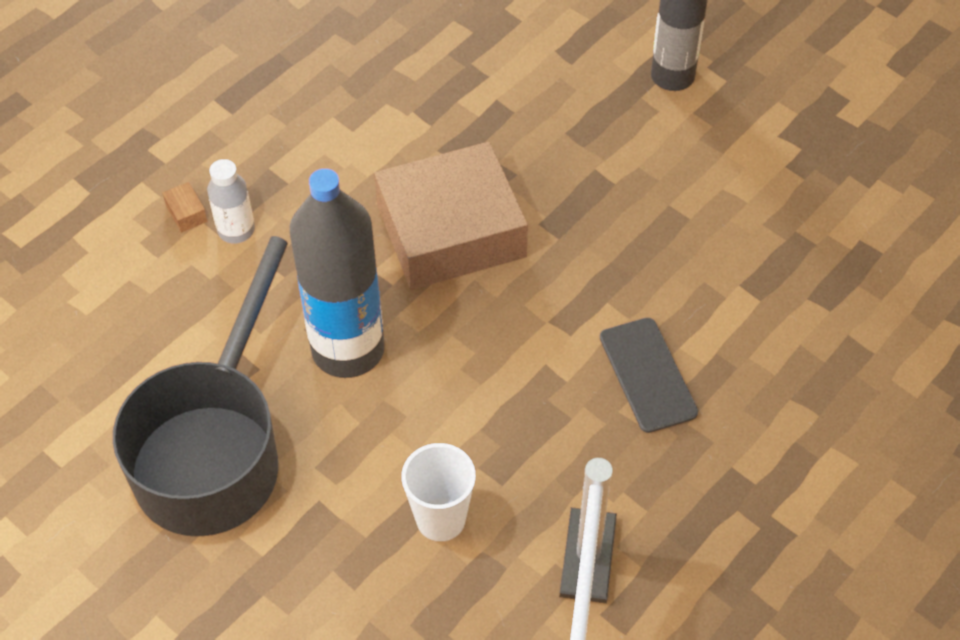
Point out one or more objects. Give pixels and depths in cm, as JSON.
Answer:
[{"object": "bottle", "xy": [338, 279], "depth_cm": 161.9}, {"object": "cup", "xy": [439, 485], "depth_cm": 166.9}]

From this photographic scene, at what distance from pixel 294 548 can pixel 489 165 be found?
0.535 metres

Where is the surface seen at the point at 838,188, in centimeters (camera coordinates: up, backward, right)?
(16.8, -193.7, 45.7)

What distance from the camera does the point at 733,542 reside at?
166.0 cm

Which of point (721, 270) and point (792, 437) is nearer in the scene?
point (792, 437)

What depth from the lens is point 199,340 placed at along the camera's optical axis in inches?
71.37

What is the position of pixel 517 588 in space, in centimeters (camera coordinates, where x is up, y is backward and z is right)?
(-28.8, -163.1, 4.0)

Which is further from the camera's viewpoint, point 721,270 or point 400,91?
point 400,91

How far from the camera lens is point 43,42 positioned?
82.28 inches

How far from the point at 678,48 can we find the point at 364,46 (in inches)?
16.99

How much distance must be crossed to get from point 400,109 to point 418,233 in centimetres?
26.8

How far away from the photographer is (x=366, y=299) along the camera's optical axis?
5.492ft

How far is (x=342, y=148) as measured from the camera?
1980 millimetres

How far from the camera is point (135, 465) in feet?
5.622

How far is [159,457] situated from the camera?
1719 millimetres

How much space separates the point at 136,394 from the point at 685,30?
0.828 metres

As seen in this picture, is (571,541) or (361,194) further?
(361,194)

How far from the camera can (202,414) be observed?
68.92 inches
